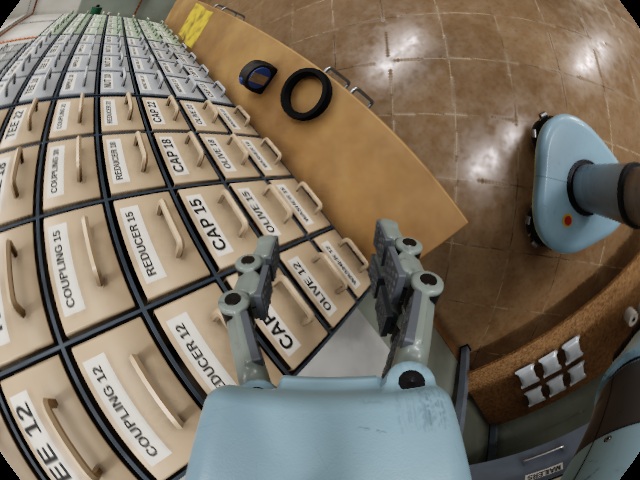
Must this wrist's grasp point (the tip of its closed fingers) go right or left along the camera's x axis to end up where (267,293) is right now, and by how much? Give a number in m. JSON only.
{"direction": "left", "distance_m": 0.031}

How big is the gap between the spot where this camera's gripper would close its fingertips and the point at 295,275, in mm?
154

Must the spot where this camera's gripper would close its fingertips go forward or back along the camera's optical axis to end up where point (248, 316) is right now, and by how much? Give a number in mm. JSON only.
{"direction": "back", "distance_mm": 57}

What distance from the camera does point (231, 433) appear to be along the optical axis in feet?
0.12

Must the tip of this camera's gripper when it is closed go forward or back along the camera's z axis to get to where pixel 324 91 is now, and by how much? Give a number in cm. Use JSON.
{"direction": "forward", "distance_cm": 20.2}

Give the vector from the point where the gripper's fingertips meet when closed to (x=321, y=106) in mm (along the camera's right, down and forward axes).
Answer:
(-1, -244, 216)

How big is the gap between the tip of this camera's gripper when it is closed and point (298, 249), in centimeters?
18.2

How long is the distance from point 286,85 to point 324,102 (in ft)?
0.32

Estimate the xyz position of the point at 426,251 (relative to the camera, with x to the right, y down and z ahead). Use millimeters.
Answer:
(175, 19, 353)

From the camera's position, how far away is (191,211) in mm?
239

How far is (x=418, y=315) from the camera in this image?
0.07 m

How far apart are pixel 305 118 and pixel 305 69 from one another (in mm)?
102

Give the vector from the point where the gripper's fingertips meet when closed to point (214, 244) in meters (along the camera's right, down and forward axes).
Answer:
(-0.120, -0.004, 0.091)

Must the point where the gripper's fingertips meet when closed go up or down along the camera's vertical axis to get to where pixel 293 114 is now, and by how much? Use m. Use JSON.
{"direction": "up", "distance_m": 0.245}

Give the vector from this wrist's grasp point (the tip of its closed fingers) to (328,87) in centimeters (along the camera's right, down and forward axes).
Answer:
(1.1, -27.7, 20.0)

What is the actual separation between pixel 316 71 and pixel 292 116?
0.10 meters

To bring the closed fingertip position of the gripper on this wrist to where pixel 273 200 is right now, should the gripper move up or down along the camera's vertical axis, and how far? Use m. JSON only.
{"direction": "up", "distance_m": 0.071}

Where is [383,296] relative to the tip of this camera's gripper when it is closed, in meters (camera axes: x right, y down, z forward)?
(0.030, 0.021, -0.027)

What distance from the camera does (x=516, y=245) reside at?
2.570 feet

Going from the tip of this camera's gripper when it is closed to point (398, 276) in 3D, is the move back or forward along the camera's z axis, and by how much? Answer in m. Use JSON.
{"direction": "back", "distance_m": 0.052}
